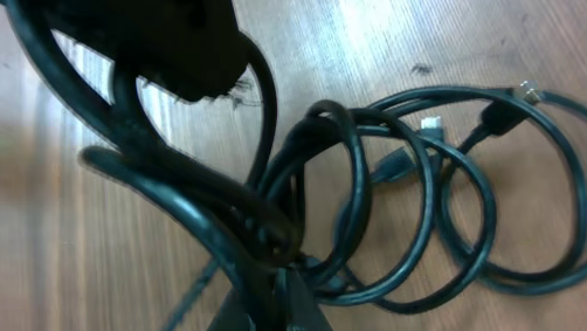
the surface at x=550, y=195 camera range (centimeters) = 22.0
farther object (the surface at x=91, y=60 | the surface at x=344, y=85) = surface at x=91, y=60
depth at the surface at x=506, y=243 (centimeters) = 22.0
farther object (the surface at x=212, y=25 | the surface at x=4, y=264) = surface at x=4, y=264
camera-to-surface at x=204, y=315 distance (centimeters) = 24.6
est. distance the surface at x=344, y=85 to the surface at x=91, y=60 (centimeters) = 21.0
